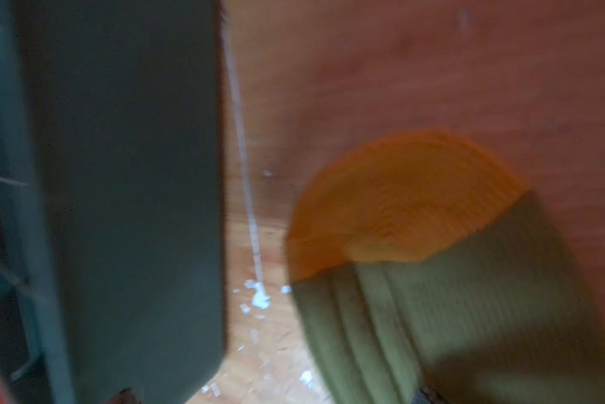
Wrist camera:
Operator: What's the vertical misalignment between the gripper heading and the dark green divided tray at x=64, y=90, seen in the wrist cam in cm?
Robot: 8.6 up
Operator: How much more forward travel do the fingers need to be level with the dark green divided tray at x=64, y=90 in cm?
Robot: 3.1
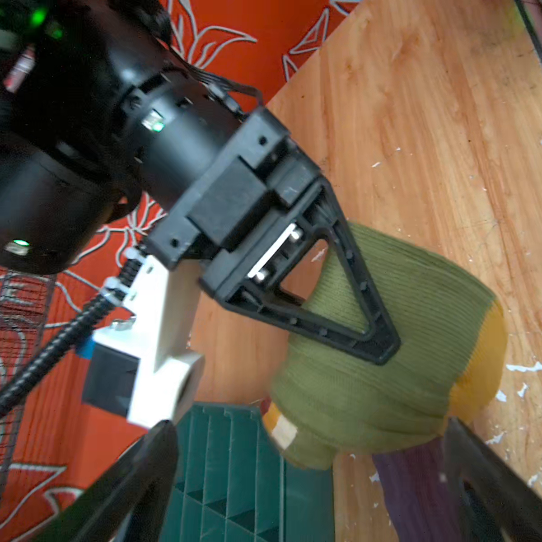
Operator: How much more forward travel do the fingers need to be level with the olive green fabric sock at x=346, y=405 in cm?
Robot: 3.1
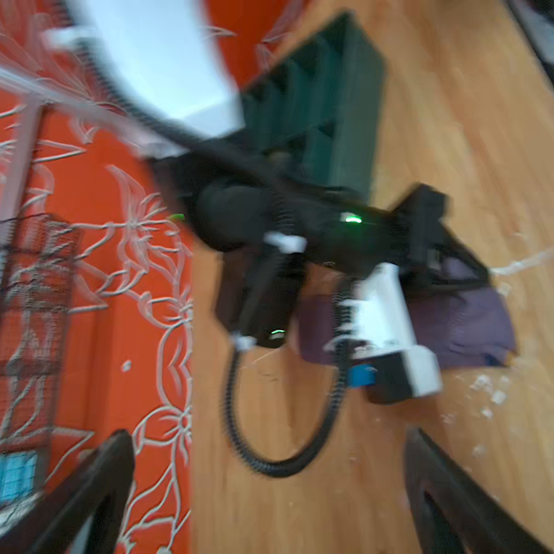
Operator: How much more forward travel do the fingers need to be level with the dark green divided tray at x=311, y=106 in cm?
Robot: 40.5
